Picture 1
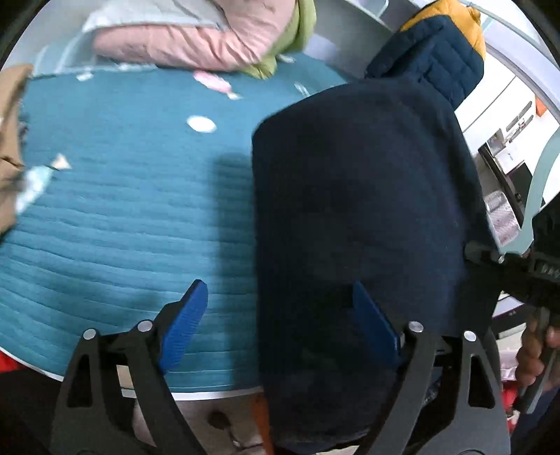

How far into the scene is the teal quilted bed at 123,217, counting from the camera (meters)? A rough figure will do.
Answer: About 0.16 m
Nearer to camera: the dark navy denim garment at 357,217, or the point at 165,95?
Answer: The dark navy denim garment at 357,217
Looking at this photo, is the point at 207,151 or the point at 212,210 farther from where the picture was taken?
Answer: The point at 207,151
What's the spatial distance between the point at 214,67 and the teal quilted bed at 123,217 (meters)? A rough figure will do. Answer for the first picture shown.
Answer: About 0.39 m
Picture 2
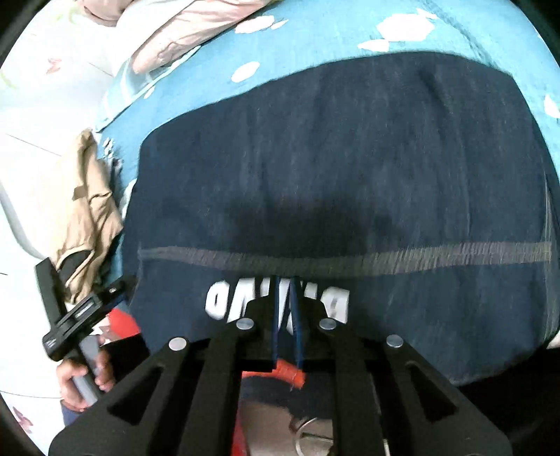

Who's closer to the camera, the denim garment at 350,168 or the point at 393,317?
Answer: The point at 393,317
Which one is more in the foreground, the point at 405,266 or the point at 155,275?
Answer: The point at 405,266
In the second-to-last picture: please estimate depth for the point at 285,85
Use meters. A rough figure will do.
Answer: About 0.48 m
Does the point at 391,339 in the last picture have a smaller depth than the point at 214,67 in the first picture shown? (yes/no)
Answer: Yes
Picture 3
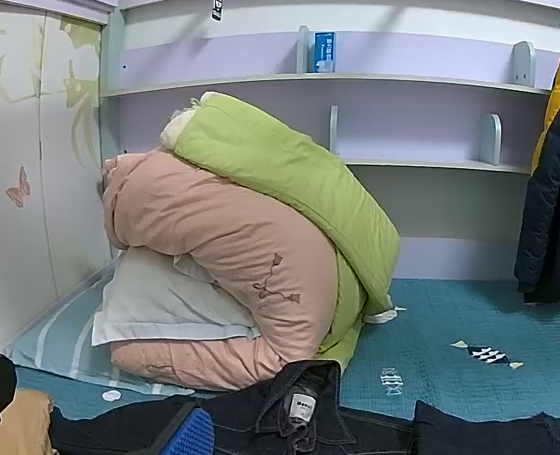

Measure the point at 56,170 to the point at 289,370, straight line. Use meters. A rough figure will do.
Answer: About 0.85 m
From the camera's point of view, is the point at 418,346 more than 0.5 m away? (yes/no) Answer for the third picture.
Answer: Yes
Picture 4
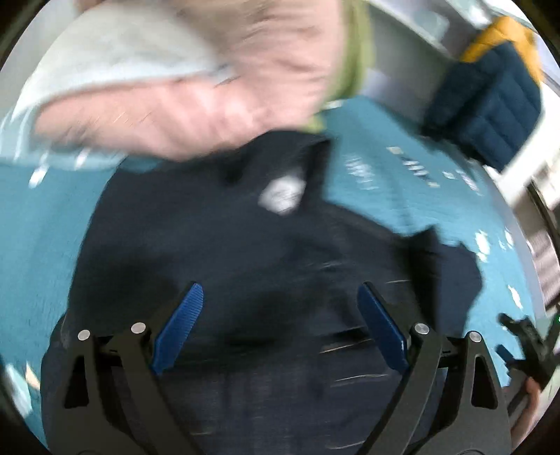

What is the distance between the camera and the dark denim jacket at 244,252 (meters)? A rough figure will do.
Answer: About 0.22 m
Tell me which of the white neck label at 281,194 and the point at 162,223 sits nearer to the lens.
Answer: The point at 162,223
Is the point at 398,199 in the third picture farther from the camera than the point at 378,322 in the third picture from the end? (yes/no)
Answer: Yes
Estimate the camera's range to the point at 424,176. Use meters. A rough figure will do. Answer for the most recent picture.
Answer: About 0.50 m
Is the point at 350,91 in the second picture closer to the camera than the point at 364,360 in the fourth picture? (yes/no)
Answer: Yes
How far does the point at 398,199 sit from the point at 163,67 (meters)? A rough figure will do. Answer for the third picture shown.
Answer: About 0.86 m
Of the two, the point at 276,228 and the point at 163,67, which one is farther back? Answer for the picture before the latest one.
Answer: The point at 163,67
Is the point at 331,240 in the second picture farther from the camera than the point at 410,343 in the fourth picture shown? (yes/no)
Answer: Yes
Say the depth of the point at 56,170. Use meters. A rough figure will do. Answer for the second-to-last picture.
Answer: About 1.10 m
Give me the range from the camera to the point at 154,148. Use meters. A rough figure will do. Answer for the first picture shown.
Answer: About 0.22 m
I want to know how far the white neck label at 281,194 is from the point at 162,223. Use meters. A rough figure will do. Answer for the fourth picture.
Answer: About 0.14 m
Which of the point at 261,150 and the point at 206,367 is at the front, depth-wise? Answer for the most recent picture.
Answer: The point at 206,367
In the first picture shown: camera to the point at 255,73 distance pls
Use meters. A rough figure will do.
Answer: About 0.43 m
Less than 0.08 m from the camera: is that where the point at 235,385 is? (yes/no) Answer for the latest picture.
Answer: No
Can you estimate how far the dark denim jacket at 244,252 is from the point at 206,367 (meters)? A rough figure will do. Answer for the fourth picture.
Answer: About 0.12 m
